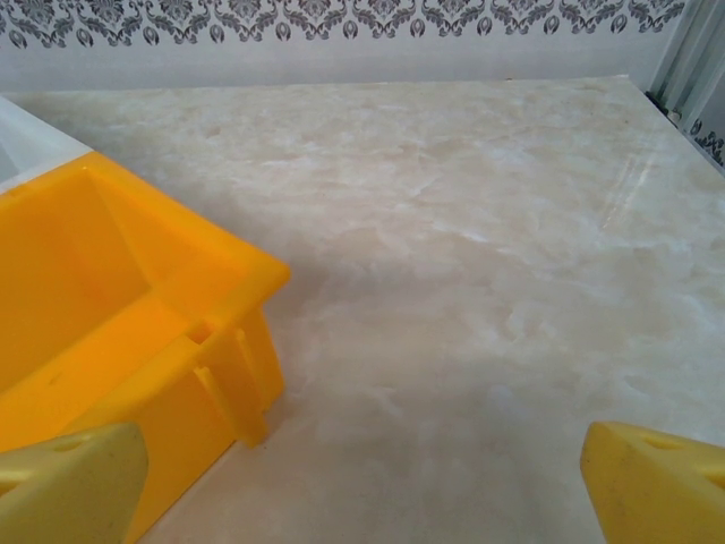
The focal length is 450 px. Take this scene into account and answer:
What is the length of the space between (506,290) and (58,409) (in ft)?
0.725

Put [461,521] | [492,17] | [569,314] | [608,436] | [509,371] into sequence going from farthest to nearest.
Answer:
1. [492,17]
2. [569,314]
3. [509,371]
4. [461,521]
5. [608,436]

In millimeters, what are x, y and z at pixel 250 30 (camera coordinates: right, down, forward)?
(-99, -219, 392)

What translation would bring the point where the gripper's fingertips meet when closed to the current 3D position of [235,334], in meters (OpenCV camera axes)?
(-0.041, -0.017, 0.046)

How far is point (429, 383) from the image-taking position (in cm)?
20.2

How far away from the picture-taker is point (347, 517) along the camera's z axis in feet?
0.540

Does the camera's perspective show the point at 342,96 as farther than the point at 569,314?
Yes

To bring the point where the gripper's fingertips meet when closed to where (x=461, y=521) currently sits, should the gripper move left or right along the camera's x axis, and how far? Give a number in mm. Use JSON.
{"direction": "right", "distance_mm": 36}

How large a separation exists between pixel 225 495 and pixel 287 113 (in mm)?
302

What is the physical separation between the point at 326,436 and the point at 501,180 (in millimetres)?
210

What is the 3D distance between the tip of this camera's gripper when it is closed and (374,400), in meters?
0.105

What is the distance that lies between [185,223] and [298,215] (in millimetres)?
123

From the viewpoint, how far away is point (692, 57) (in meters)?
0.391

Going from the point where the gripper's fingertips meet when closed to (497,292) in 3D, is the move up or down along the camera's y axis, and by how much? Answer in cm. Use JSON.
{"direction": "up", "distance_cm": 2.7}

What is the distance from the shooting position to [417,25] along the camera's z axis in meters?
0.392

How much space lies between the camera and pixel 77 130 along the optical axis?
1.196 ft

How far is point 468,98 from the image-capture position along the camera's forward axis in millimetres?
390

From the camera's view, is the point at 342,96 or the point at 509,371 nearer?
the point at 509,371

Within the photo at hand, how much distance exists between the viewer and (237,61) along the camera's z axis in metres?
0.411

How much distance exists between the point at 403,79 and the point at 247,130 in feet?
0.534

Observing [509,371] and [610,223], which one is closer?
[509,371]

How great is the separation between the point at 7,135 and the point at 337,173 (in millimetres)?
197

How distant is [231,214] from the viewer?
28.6 centimetres

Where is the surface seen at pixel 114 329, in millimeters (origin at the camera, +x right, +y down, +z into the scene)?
(-124, 26, 222)

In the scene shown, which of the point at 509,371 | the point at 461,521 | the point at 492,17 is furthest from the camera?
the point at 492,17

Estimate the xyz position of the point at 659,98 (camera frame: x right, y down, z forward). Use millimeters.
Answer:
(282, -170, 419)

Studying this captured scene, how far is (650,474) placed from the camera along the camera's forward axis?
7.3 cm
